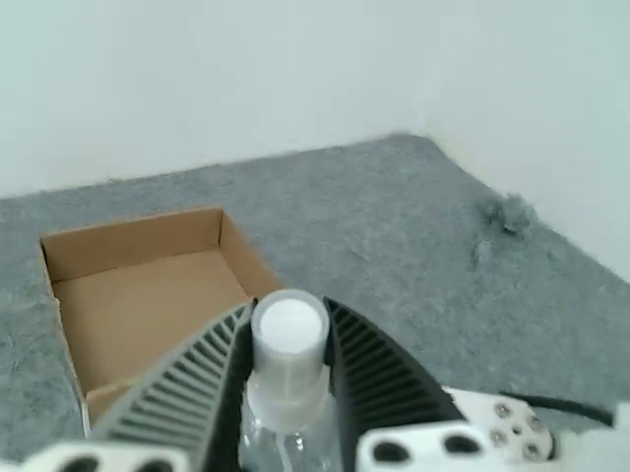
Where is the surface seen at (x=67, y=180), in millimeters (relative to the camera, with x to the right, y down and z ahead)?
(-264, -62, 479)

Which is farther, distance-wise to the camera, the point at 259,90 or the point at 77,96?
the point at 259,90

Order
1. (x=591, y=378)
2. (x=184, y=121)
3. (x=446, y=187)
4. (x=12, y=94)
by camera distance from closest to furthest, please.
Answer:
1. (x=12, y=94)
2. (x=591, y=378)
3. (x=184, y=121)
4. (x=446, y=187)

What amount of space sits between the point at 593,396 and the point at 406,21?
0.531 meters

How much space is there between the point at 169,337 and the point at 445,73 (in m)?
0.637

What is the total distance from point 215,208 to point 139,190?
0.137 m

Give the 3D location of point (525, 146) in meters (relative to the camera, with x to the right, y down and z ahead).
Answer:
(0.324, -0.141, 0.682)

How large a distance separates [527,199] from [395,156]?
21.7 cm

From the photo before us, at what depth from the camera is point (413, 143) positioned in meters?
0.795

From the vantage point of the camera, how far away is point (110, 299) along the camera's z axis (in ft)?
1.245

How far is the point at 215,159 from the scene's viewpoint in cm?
58.4

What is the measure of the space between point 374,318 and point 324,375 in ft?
1.033

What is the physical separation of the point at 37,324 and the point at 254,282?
174 mm

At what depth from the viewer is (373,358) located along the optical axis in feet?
0.332

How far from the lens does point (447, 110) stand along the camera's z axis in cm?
77.8

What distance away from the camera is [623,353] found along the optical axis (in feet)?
1.609

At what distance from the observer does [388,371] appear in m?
0.096

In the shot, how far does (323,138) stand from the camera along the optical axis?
0.691 m

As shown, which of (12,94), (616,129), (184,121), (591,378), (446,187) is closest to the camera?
(12,94)

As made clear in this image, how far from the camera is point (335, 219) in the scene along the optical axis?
559 millimetres

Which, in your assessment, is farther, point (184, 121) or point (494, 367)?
point (184, 121)

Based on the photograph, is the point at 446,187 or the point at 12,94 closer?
the point at 12,94

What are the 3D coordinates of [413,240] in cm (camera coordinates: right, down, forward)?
(12.8, 0.3, 56.6)
